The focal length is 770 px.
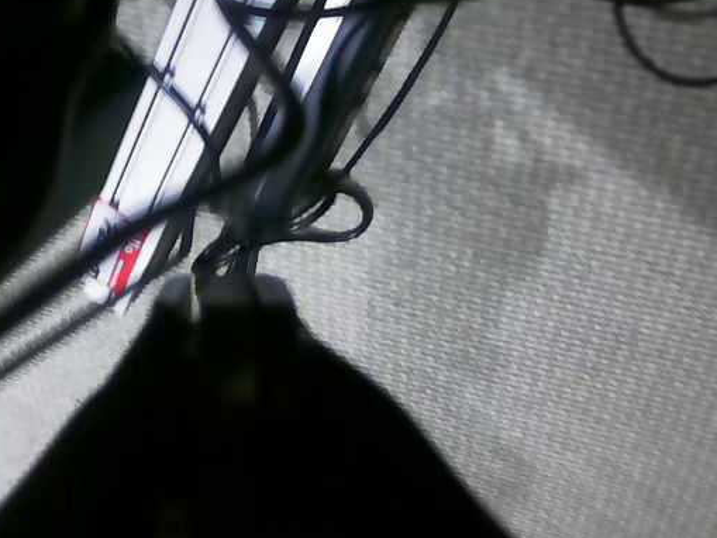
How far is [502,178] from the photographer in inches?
23.67

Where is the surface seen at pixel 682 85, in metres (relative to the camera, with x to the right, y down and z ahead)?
(0.205, -0.117, 0.559)

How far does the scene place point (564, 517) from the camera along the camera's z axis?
0.747m

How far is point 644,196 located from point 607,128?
0.058 metres

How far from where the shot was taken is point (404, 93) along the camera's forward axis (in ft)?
1.874

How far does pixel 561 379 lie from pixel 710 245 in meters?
0.153

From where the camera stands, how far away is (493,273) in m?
0.639

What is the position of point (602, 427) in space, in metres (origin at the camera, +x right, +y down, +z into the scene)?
(0.204, 0.138, 0.691)

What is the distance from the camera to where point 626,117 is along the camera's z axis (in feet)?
1.875

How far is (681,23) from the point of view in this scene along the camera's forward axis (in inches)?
21.37

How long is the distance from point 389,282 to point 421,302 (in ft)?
0.104

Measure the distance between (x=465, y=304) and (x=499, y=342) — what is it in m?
0.045

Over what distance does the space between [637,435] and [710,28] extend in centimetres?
32.8

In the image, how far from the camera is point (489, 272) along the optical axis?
637 millimetres

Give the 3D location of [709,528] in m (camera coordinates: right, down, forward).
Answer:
(0.308, 0.235, 0.726)

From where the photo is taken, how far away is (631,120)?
572 millimetres

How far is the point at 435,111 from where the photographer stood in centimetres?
58.5

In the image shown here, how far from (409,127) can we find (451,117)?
0.099ft
